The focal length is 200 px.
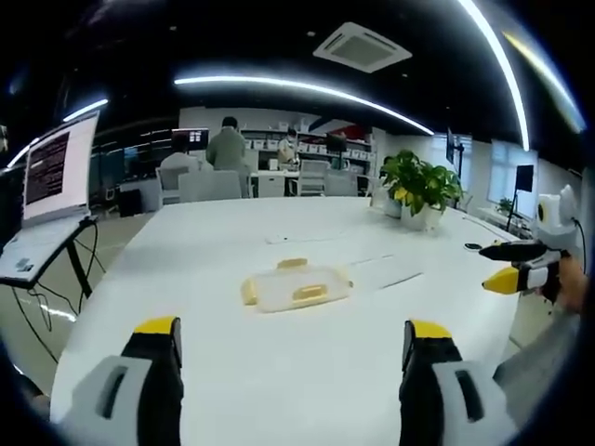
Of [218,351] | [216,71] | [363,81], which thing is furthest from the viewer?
[363,81]

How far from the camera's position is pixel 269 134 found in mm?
5341

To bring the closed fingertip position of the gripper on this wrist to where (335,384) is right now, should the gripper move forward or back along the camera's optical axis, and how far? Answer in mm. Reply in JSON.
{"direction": "forward", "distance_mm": 50}

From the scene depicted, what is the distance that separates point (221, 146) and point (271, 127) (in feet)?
12.154

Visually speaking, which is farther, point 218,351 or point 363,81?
point 363,81

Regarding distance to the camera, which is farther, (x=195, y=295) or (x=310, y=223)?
(x=310, y=223)

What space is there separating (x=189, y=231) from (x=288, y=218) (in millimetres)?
377

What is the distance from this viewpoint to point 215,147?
7.621ft

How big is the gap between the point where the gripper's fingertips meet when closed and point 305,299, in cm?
19.5

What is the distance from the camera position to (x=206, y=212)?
81.7 cm

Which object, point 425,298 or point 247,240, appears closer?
point 425,298

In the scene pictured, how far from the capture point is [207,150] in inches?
92.36

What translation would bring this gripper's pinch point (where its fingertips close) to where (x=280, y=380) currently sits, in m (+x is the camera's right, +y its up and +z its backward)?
(-0.014, -0.125, -0.055)

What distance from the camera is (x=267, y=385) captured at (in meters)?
0.172

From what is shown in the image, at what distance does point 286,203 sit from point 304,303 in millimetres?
774

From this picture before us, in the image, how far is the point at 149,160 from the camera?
154.96 inches

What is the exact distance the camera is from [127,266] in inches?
13.94

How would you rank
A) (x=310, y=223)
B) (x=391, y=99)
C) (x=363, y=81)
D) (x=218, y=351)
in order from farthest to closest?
(x=391, y=99) → (x=363, y=81) → (x=310, y=223) → (x=218, y=351)

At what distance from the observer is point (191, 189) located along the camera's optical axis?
123.3 centimetres

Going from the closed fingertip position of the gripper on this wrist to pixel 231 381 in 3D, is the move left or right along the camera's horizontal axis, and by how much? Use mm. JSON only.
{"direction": "left", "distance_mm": 72}

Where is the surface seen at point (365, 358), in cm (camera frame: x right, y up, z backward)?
(9.5, -17.0, -20.8)

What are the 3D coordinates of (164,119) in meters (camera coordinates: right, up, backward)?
(-3.592, 3.057, -3.869)

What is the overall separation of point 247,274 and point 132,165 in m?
5.633

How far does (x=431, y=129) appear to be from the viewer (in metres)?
4.545

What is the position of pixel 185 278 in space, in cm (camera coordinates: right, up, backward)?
(-22.7, -10.0, -35.5)

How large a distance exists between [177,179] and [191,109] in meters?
4.185

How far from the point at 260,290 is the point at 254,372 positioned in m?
0.156
